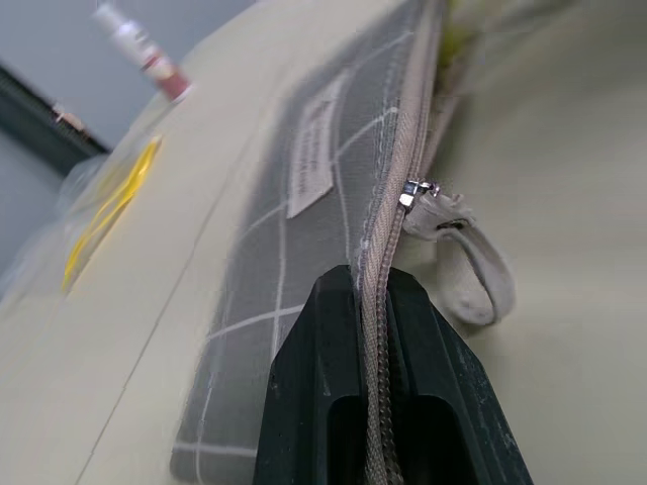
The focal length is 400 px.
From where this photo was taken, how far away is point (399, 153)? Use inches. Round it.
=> 4 inches or so.
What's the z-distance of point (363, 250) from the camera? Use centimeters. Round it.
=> The camera is 8 centimeters from point (363, 250).
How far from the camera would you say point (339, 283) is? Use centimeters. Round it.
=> The depth is 8 centimeters.
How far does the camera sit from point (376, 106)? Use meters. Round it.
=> Somewhere near 0.12 meters.
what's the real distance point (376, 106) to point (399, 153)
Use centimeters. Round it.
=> My estimate is 4 centimeters.
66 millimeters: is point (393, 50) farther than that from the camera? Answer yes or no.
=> Yes
